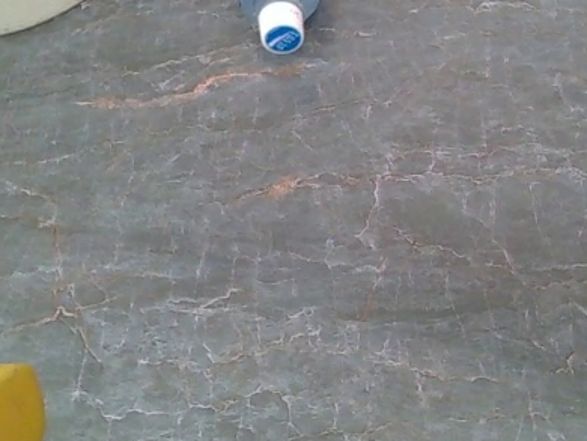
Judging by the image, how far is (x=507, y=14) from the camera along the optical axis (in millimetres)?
409

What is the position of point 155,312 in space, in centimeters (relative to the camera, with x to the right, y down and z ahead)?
(-7.9, 5.3, 35.3)

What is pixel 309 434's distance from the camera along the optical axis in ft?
1.00

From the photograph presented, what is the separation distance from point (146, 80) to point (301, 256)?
0.650 ft

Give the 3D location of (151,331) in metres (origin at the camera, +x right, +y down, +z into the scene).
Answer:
(-0.081, 0.063, 0.348)

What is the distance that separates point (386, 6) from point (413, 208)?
7.03 inches

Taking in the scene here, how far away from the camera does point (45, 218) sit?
0.40m

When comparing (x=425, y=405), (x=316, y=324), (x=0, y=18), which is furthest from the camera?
(x=0, y=18)

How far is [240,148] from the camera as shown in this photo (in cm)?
39.9

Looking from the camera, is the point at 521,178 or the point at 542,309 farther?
the point at 521,178

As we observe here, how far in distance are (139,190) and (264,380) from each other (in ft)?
0.52

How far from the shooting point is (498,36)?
400 mm

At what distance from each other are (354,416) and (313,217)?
117 millimetres

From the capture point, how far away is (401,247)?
340 millimetres

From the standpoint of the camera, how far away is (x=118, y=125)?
0.43 meters

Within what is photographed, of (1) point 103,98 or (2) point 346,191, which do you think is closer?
(2) point 346,191

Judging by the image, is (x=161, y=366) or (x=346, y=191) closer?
(x=161, y=366)

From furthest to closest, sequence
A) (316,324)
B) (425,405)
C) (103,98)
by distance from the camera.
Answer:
(103,98)
(316,324)
(425,405)

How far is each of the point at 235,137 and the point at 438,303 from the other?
0.582 feet

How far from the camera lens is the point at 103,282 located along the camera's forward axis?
1.216ft

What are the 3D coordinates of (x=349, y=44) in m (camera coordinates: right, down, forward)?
(0.042, -0.130, 0.425)

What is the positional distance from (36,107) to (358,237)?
27.7 centimetres

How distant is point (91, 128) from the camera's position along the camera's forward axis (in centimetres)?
43.5
